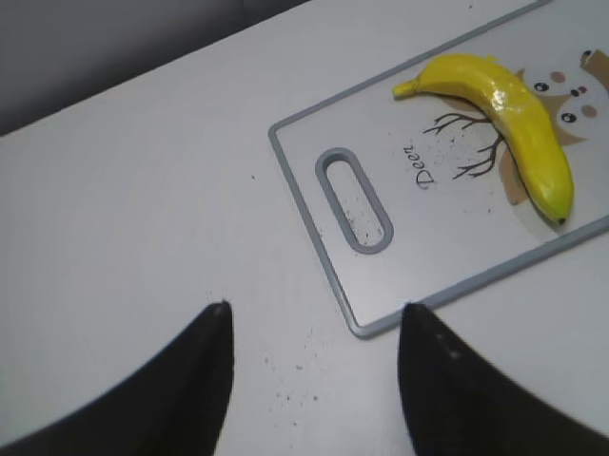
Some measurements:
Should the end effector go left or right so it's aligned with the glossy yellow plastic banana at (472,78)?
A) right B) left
A)
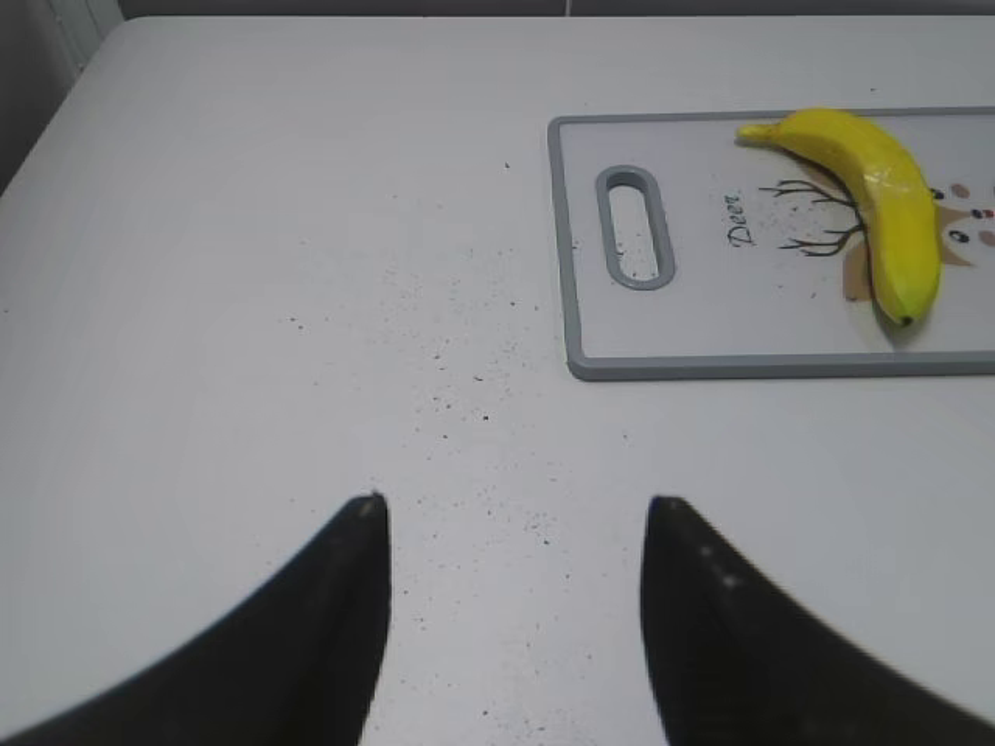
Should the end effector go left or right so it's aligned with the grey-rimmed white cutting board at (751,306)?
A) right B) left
A)
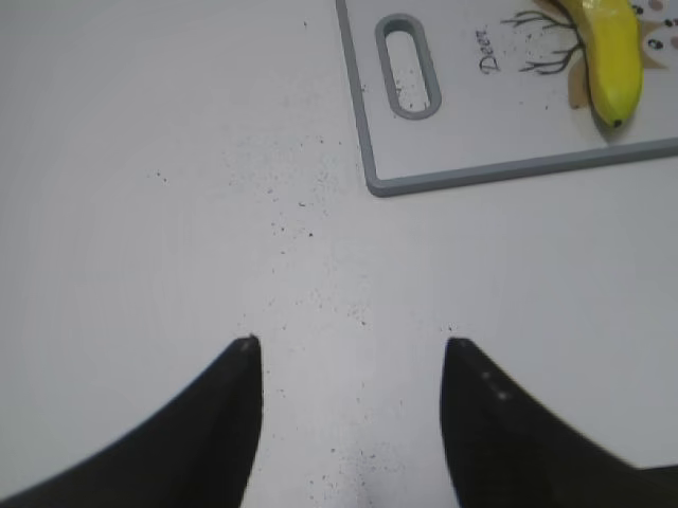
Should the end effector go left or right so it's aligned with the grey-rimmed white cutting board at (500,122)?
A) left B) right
B)
